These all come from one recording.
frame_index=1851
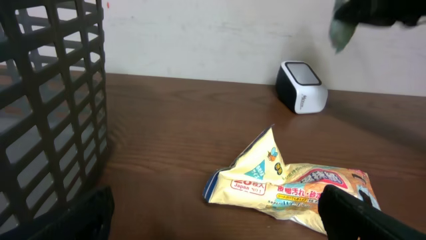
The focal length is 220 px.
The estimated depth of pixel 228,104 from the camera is 19.8 inches.
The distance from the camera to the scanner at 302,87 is 18.8 inches.
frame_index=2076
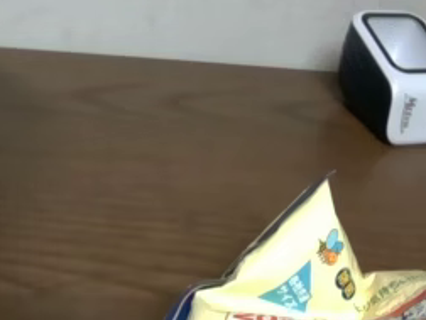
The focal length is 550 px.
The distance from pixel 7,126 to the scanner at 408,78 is 13.5 inches.
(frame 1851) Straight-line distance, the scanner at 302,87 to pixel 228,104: 6.7 inches.
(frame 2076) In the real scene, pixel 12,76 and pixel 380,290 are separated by 15.3 inches, point to point.
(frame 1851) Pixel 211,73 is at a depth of 23.6 inches.
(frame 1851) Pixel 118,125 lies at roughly 15.4 inches from the camera.
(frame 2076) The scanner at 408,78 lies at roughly 19.1 inches from the camera.
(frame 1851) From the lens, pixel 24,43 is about 4.8 inches away.
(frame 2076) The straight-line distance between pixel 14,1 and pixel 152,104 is 7.5 inches.
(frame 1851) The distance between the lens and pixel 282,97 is 21.2 inches.
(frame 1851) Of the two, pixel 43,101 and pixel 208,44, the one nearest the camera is pixel 43,101.
